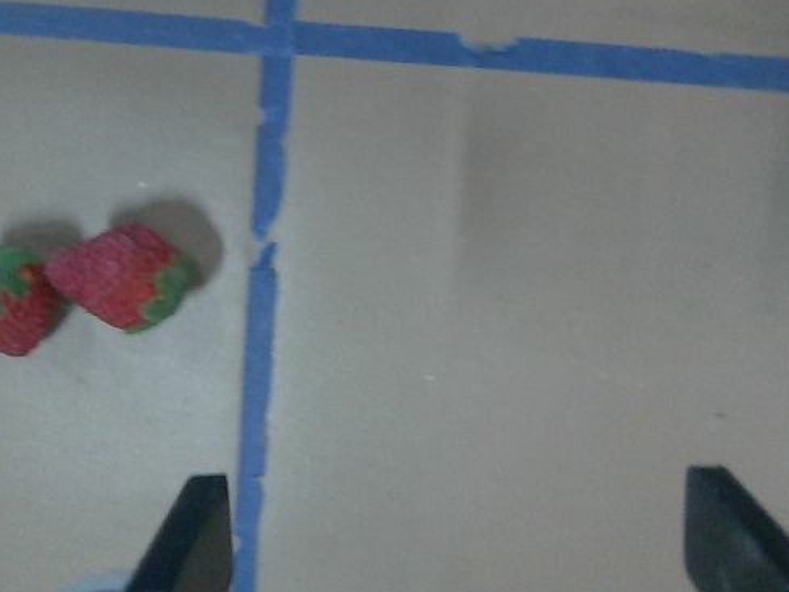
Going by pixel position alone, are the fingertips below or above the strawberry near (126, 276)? below
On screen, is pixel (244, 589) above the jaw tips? no
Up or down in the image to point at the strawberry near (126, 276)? up
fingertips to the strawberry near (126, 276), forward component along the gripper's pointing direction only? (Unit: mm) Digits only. 57
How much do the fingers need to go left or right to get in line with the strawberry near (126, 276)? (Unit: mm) 90 to the left
